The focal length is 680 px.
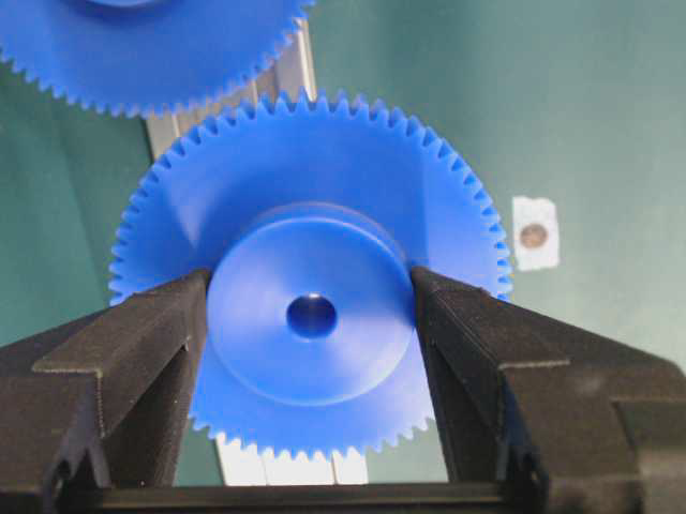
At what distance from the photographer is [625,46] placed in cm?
25.8

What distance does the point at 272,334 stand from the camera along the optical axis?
0.158 m

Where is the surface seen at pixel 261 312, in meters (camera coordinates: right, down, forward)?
(-0.016, 0.014, 0.156)

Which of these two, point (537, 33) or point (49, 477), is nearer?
point (49, 477)

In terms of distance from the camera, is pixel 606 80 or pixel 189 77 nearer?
pixel 189 77

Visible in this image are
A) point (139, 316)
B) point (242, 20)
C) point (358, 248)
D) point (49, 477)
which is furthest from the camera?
point (242, 20)

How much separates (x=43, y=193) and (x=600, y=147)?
22.9 cm

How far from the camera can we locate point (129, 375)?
0.109m

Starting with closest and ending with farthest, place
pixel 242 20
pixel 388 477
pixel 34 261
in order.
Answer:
pixel 242 20, pixel 34 261, pixel 388 477

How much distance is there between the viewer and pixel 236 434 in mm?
179

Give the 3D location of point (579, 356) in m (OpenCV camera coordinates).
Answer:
(0.037, 0.015, 0.101)

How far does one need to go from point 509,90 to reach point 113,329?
0.199 meters

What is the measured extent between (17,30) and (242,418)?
0.140 metres

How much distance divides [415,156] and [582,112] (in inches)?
5.51

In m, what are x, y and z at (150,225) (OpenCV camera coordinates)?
(-0.043, -0.006, 0.164)

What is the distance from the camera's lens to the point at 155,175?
0.527ft

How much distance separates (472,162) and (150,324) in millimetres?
184

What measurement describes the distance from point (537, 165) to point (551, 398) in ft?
0.656

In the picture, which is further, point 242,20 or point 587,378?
point 242,20

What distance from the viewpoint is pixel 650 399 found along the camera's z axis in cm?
8.9

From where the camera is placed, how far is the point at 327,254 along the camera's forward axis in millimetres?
151

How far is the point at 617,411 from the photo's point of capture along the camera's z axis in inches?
3.47

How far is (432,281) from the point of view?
0.148 meters
